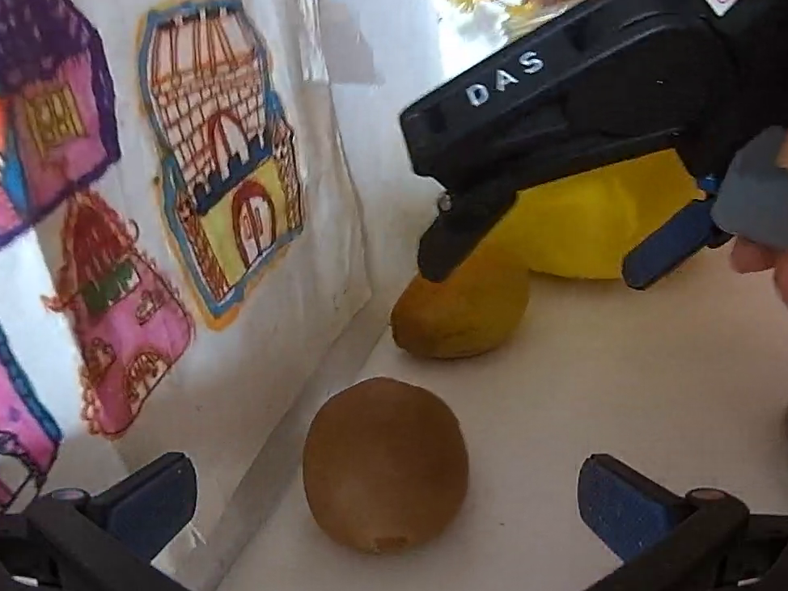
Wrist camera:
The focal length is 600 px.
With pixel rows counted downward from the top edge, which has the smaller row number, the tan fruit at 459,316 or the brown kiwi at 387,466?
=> the tan fruit
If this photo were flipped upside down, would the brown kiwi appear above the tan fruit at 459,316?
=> yes
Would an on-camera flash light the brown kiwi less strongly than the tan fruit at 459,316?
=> no
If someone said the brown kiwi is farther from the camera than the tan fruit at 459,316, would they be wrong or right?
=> wrong
